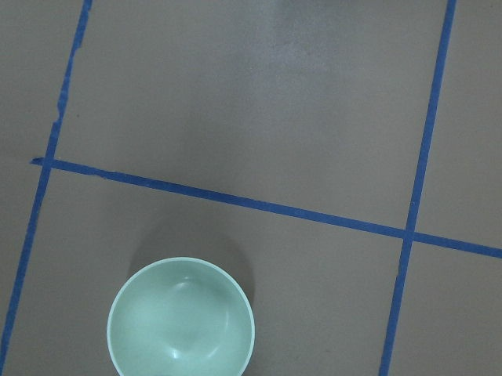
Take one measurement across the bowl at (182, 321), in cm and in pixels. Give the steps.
Actual span ≈ 13.3 cm
Edge pixels: (108, 316), (252, 316)
Span in pixels = 252 − 108 = 144 px
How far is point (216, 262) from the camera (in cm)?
39.0
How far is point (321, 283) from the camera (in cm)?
38.9
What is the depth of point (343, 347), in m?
0.385
